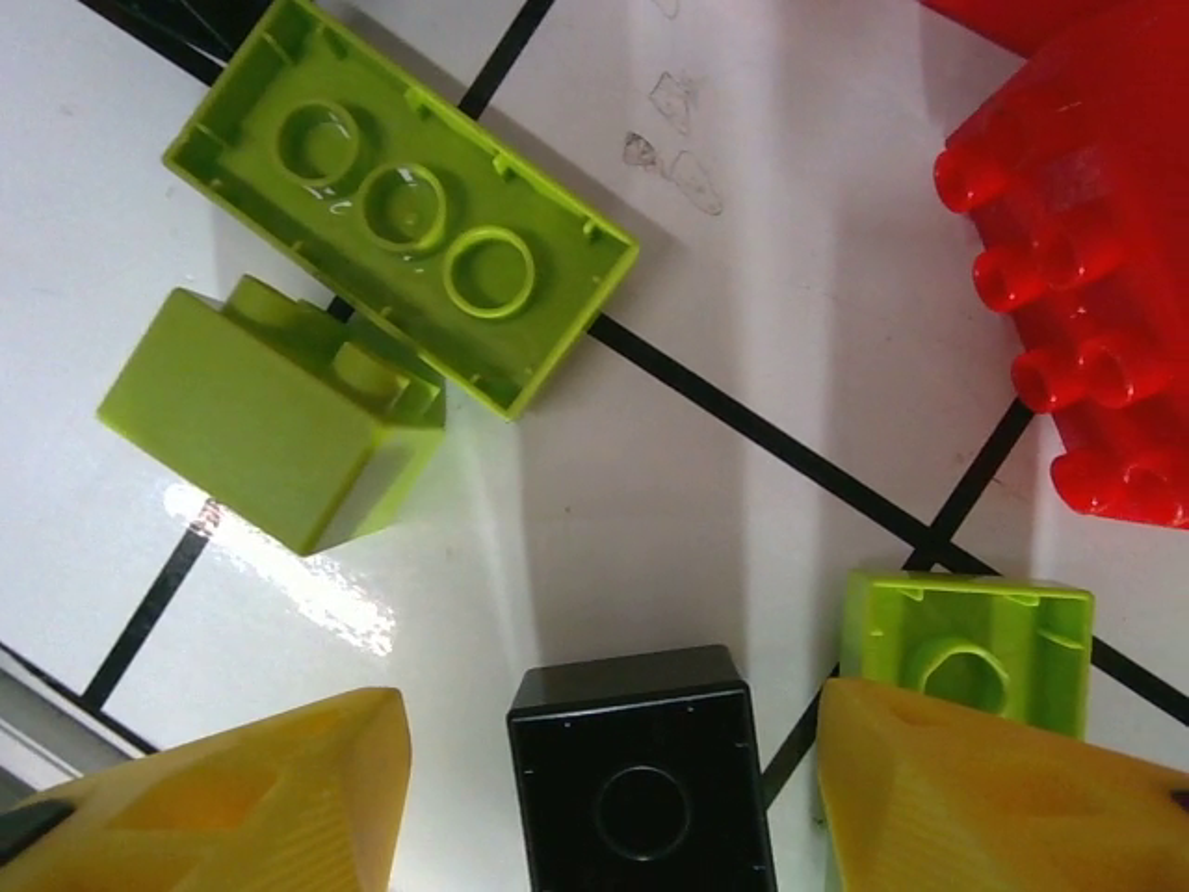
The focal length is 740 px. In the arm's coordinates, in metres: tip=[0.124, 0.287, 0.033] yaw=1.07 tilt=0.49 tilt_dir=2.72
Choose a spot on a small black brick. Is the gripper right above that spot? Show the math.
Small black brick: pixel (641, 781)
Where the gripper would land: (611, 712)
Gap right in the picture ≈ 0.004 m
Gap up in the picture ≈ -0.009 m
Picture right, in the arm's axes = (cos(yaw), sin(yaw)) = (cos(1.07), sin(1.07)) = (0.480, 0.877)
Picture up, in the arm's axes = (-sin(yaw), cos(yaw)) = (-0.877, 0.480)
Move = gap right · picture right + gap up · picture up = 0.004 · (0.480, 0.877) + (-0.009) · (-0.877, 0.480) = (0.010, -0.001) m
Target = tip + move = (0.124, 0.287) + (0.010, -0.001) = (0.134, 0.286) m
Distance to move = √(0.010² + (-0.001)²) = 0.010 m
Lined up (within 0.02 m)? 0.010 < 0.02, so yes
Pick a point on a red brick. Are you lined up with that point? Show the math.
Red brick: pixel (1087, 335)
Where the gripper would land: (611, 712)
Gap right in the picture ≈ 0.064 m
Gap up in the picture ≈ 0.049 m
Picture right, in the arm's axes = (cos(yaw), sin(yaw)) = (cos(1.07), sin(1.07)) = (0.480, 0.877)
Picture up, in the arm's axes = (-sin(yaw), cos(yaw)) = (-0.877, 0.480)
Move = gap right · picture right + gap up · picture up = 0.064 · (0.480, 0.877) + 0.049 · (-0.877, 0.480) = (-0.012, 0.080) m
Target = tip + move = (0.124, 0.287) + (-0.012, 0.080) = (0.112, 0.367) m
Distance to move = √((-0.012)² + 0.080²) = 0.081 m
Lined up (within 0.02 m)? 0.081 ≥ 0.02, so no
